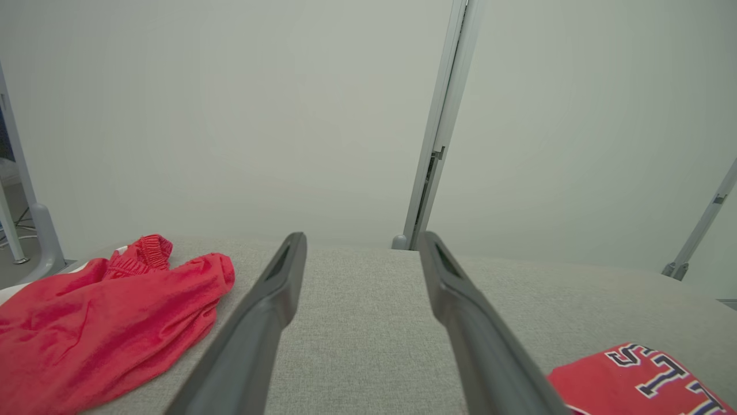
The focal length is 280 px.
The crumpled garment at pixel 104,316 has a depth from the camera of 0.205 meters.
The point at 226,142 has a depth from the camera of 0.678 meters.
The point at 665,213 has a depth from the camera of 0.873 meters.
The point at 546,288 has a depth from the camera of 0.411 meters.
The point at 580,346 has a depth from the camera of 0.300 meters.
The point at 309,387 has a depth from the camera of 0.219 meters.
